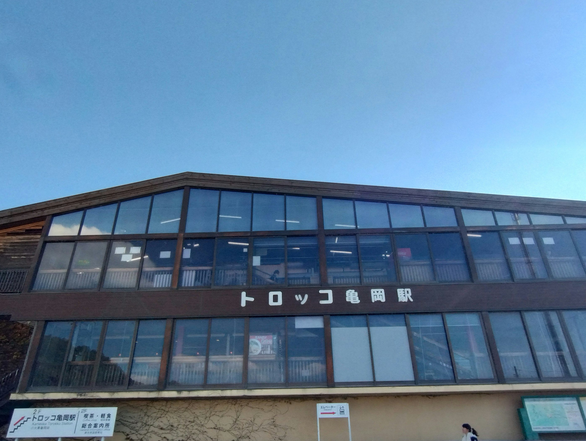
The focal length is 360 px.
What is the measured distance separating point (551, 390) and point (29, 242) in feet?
65.4

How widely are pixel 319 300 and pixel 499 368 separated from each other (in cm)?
593

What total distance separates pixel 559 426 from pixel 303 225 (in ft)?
33.2

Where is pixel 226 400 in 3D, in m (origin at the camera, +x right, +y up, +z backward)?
(-2.11, -5.73, -10.93)

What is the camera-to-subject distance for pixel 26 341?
13.3 m

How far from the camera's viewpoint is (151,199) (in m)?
13.9

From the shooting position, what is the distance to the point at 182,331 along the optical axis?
11541 millimetres

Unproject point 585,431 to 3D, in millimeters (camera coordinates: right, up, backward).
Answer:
(8756, -6349, -10375)

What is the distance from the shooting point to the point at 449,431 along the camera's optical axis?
10.7 m

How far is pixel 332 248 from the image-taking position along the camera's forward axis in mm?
12914

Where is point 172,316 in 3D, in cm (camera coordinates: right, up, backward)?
(-398, -320, -1158)

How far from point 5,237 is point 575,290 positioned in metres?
21.9

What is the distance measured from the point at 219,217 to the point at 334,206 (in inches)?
171

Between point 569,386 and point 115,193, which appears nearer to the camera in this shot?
point 569,386

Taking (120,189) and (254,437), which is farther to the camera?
(120,189)

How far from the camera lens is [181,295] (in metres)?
11.9

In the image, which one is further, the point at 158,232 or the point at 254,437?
the point at 158,232

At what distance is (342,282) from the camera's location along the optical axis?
12.3 metres

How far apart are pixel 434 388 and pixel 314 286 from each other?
4.82 metres

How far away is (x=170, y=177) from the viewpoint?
14.0 m

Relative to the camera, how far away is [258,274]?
12.4 meters
